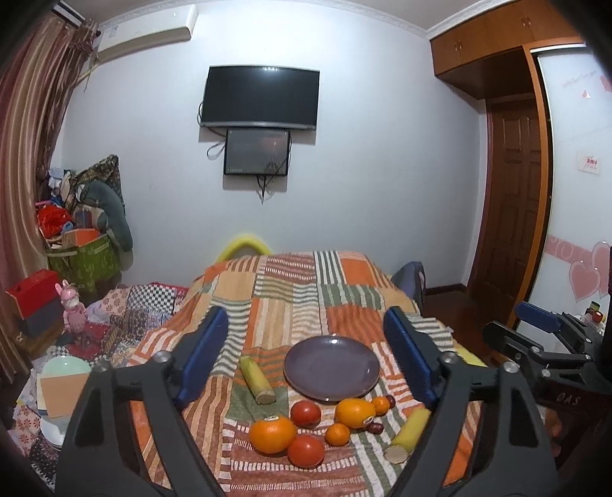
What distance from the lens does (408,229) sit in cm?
175.5

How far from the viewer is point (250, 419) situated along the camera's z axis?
0.29 m

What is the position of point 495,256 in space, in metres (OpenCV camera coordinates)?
(1.724, 0.094, 1.646)

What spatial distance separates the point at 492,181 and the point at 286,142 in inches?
74.46

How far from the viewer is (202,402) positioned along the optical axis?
30.3cm

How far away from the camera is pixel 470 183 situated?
177.8 cm

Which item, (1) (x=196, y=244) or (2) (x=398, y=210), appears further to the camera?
(2) (x=398, y=210)

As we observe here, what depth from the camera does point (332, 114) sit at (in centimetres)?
140.2

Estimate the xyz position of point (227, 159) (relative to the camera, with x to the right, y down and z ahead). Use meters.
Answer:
(-0.483, -0.524, 1.286)

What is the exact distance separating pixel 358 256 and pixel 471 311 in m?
1.60

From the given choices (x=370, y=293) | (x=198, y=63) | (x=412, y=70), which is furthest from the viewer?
(x=412, y=70)

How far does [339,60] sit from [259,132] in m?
0.82

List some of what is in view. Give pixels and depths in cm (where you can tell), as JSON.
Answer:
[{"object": "wooden door", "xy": [509, 207]}, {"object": "pink toy", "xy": [73, 312]}, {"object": "TV", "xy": [260, 98], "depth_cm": 122.0}, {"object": "patchwork bedspread", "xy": [291, 302], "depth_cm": 67.2}, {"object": "empty purple plate", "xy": [332, 368], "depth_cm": 42.8}, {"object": "green box", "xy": [82, 260]}]

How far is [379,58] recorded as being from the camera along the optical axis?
4.322ft

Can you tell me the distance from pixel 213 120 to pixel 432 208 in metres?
1.77

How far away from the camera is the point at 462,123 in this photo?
1597mm

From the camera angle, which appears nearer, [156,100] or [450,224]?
[156,100]

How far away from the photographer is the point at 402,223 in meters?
1.73
